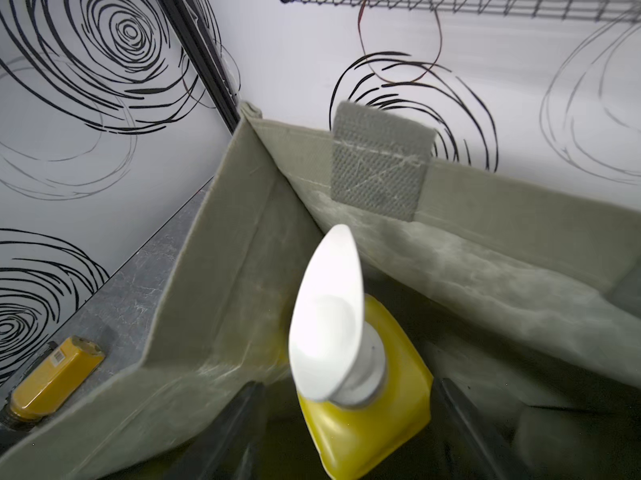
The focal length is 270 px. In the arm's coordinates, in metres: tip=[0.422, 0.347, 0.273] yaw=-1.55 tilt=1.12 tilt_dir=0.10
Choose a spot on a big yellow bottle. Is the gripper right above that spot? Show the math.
Big yellow bottle: at (388, 384)
Where the gripper would land: (349, 391)
Error right in the image: about 0.012 m
Error up in the image: about 0.010 m
Image right, in the arm's axes = (cos(yaw), sin(yaw)) = (cos(-1.55), sin(-1.55)) = (0.021, -1.000)
Image up, in the arm's axes = (-sin(yaw), cos(yaw)) = (1.000, 0.021)
Move = error right * image right + error up * image up = 0.012 * (0.021, -1.000) + 0.010 * (1.000, 0.021) = (0.010, -0.012) m
New position = tip + move = (0.422, 0.347) + (0.010, -0.012) = (0.432, 0.335) m
Length of the move = sqrt(0.010^2 + (-0.012)^2) = 0.016 m
Lined up (within 0.02 m)? 0.016 < 0.02, so yes
